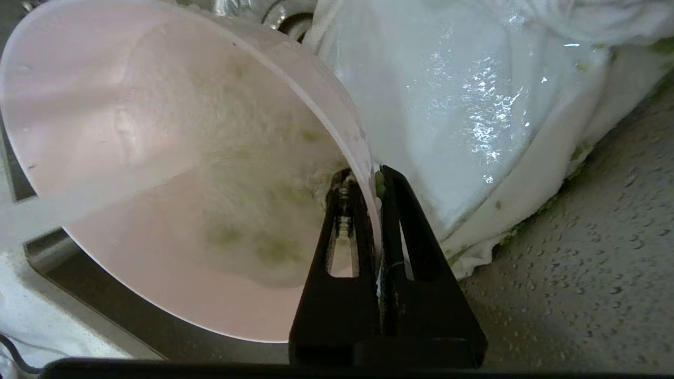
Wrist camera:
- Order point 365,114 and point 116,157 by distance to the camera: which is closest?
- Point 116,157
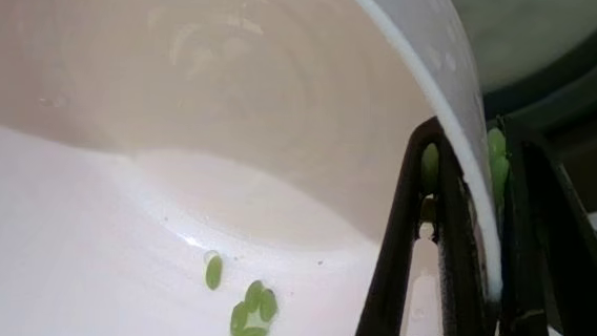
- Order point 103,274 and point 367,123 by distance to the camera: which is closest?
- Point 367,123
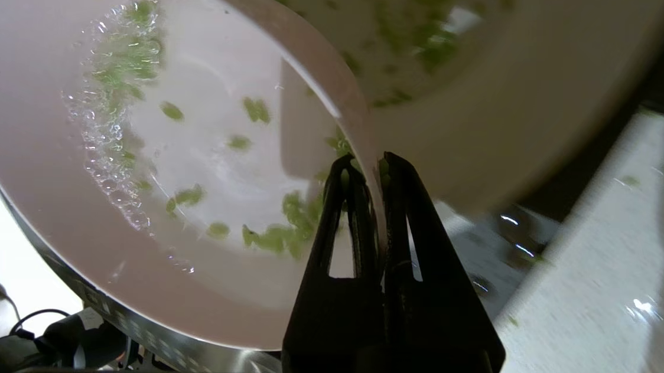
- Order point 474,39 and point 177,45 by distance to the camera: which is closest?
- Point 177,45
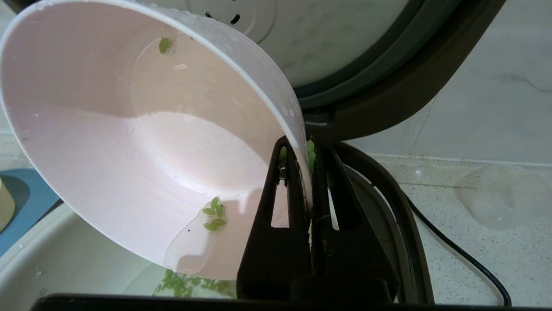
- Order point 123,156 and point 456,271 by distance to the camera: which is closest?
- Point 123,156
